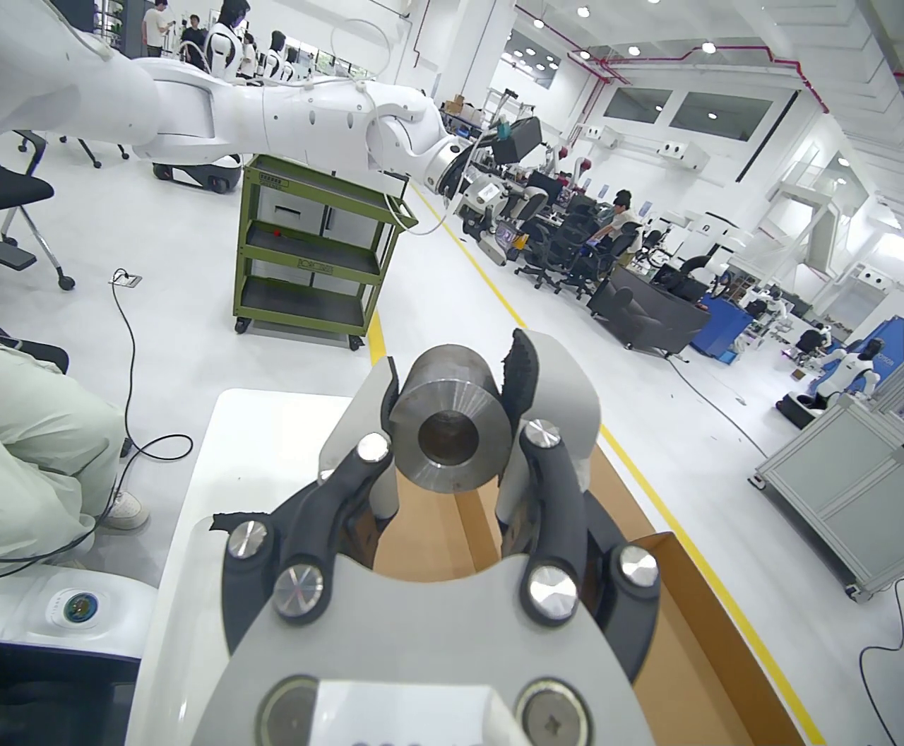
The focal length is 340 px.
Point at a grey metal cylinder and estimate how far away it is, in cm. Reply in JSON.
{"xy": [450, 434], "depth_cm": 10.8}
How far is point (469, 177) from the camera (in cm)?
45.7
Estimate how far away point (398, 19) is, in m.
5.095
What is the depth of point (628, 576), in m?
0.064
